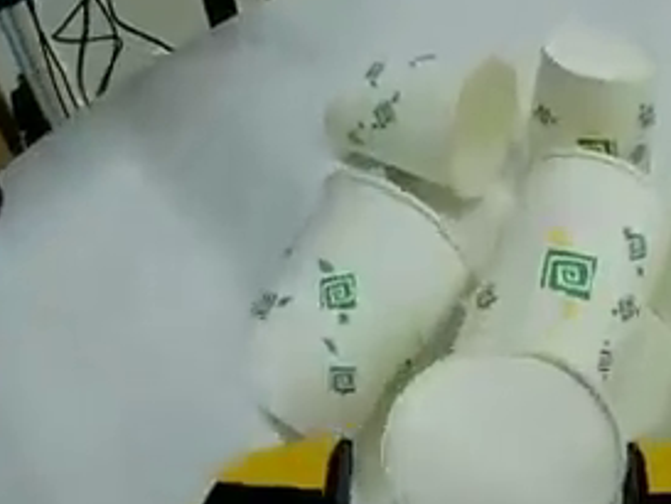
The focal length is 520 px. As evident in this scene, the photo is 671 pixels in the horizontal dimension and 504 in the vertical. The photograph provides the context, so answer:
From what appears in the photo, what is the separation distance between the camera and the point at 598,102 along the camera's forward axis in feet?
0.580

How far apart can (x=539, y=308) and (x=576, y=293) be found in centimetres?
1.2

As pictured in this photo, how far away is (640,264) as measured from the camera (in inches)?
5.81

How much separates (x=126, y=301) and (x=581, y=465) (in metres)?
0.236

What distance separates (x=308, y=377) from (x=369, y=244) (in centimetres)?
4.7

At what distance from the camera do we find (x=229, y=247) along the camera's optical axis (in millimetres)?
271

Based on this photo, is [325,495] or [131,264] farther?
[131,264]

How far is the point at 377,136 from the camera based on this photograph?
0.247m

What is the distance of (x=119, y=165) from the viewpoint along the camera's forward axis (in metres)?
0.344

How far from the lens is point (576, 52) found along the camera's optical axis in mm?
183

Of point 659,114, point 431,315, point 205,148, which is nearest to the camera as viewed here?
point 431,315

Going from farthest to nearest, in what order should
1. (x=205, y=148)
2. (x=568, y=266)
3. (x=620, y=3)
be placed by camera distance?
(x=620, y=3), (x=205, y=148), (x=568, y=266)

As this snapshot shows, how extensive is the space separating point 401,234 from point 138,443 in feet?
0.499

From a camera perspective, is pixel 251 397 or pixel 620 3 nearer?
pixel 251 397

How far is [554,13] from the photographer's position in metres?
0.368

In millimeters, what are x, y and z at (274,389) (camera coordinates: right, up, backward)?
(-21, -43, -159)

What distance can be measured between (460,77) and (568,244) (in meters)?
0.100

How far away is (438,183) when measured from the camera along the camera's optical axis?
0.790 feet

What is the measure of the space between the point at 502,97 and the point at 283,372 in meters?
0.167

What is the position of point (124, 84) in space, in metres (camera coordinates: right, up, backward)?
(-0.201, 0.141, -0.427)

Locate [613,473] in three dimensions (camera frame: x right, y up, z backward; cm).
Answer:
(5.5, -4.9, -9.1)

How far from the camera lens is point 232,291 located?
252mm

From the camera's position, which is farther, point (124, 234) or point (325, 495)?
point (124, 234)
